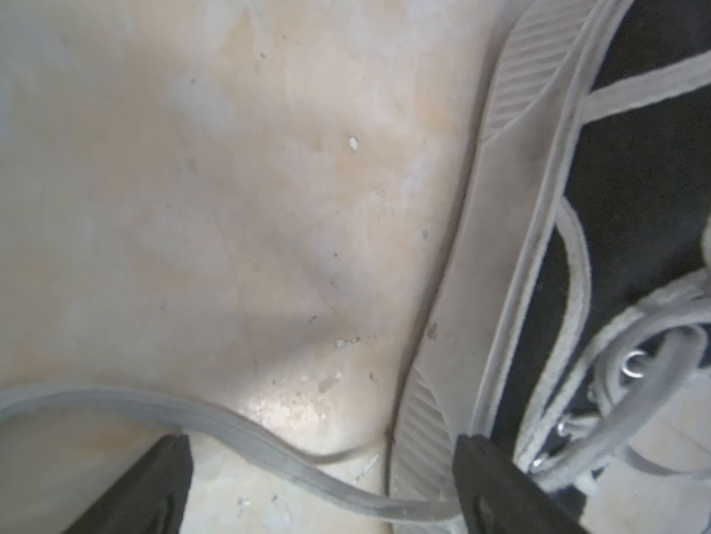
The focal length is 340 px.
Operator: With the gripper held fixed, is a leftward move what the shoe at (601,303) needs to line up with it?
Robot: Yes
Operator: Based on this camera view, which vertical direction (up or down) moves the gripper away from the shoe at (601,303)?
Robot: down
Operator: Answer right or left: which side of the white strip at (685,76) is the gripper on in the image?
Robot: left
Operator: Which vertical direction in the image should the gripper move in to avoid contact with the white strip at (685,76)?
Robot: down
